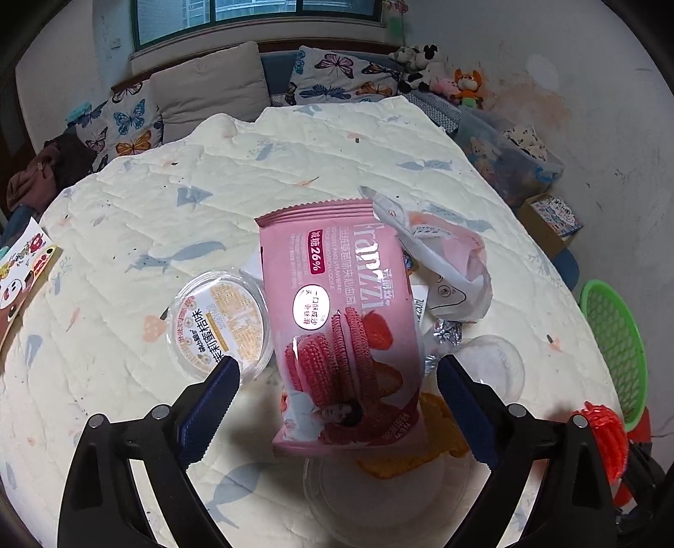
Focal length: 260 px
Between the spot at pixel 469,226 and the spot at pixel 329,358, the lens is nearest to the spot at pixel 329,358.
The spot at pixel 434,86 is at a depth of 1019mm.
The spot at pixel 354,264 has a depth from the camera of 114mm.
